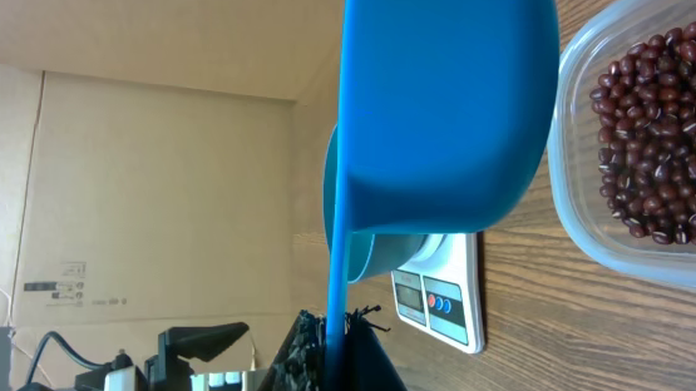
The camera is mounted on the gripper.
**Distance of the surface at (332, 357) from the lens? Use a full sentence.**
From the look of it, the surface at (332, 357) is 7.2 cm from the camera.

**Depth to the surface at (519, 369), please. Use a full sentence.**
Seen from the camera, the surface at (519, 369) lies at a depth of 32.2 cm.

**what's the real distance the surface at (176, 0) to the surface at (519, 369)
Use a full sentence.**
distance from the surface at (176, 0) to the surface at (519, 369) is roughly 73.0 cm

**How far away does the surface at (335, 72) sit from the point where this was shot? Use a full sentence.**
Relative to the camera, the surface at (335, 72) sits at a depth of 81.4 cm.

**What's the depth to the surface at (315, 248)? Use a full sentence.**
The camera is separated from the surface at (315, 248) by 94.7 cm.

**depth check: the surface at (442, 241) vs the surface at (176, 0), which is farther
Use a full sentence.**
Comparing how far the surface at (442, 241) and the surface at (176, 0) are from the camera, the farther is the surface at (176, 0).

